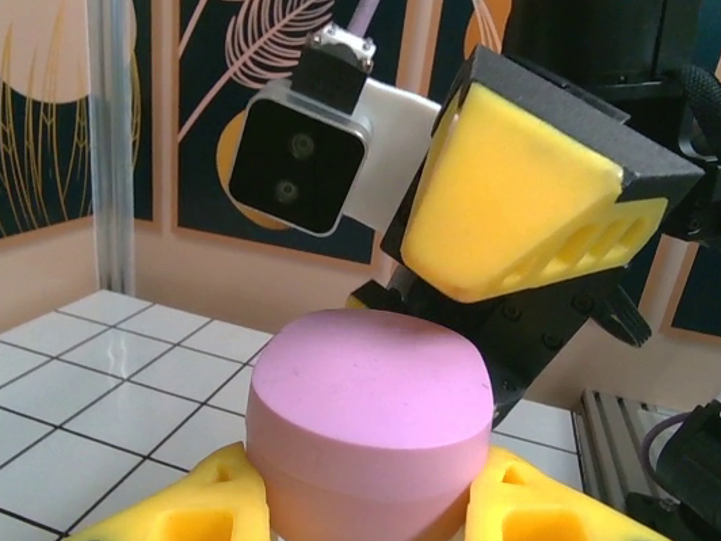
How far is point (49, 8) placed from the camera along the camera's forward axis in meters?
0.67

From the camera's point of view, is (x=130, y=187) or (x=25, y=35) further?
(x=130, y=187)

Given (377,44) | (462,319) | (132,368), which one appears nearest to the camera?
(462,319)

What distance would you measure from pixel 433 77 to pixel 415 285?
1.763 ft

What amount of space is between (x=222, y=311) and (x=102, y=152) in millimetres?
294

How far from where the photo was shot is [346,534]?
0.07 meters

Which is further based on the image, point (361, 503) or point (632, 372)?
point (632, 372)

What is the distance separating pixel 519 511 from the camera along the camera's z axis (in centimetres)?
6.9

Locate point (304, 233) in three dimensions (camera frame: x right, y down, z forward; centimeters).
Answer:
(-8.1, -5.2, 77.2)

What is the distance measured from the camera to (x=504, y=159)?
97mm

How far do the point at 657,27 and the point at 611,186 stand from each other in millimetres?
148

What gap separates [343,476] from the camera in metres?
0.07

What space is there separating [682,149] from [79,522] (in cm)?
46.4

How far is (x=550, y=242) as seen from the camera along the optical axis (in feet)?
0.31

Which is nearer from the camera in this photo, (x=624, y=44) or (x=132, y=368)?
(x=624, y=44)

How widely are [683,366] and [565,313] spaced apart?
0.64 meters

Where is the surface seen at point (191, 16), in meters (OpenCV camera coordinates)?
(-0.228, -0.342, 0.728)

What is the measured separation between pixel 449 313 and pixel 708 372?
0.65 meters

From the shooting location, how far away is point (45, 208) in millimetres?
714

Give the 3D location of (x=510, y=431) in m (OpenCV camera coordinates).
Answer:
(0.170, 0.183, 0.603)

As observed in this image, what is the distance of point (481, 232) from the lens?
3.73 inches

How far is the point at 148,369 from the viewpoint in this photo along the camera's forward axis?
0.62m

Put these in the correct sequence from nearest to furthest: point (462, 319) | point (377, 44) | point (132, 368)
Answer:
point (462, 319) < point (132, 368) < point (377, 44)
